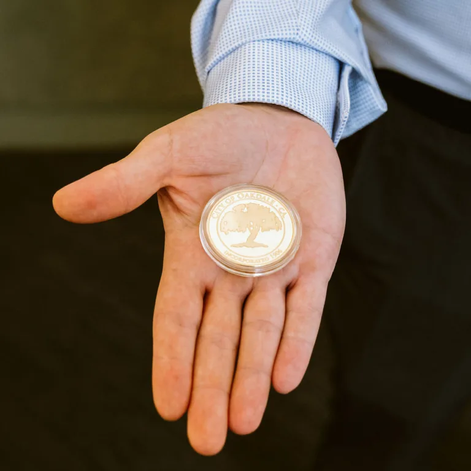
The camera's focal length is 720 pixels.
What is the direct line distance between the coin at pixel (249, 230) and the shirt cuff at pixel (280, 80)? 8.2 cm
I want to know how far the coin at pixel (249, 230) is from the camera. 37.9 cm
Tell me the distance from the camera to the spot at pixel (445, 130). 39.7 cm
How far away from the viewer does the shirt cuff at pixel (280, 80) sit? 38.5 cm
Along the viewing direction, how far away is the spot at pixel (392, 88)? 41.6 cm
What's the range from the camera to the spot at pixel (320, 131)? 39.3 cm
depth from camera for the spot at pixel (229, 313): 34.9 cm
